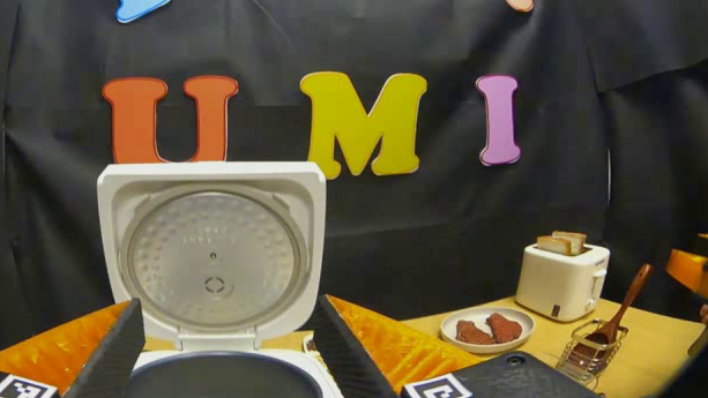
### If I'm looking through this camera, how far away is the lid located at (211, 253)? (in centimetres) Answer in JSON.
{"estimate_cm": 35.2}

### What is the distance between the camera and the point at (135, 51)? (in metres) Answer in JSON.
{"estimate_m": 0.708}

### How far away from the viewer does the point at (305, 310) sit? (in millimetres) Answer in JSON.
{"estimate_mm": 398}

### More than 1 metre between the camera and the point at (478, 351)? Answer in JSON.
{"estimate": false}

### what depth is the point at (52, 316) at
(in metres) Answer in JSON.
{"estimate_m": 0.684}

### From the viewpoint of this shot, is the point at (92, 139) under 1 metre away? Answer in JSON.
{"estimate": true}

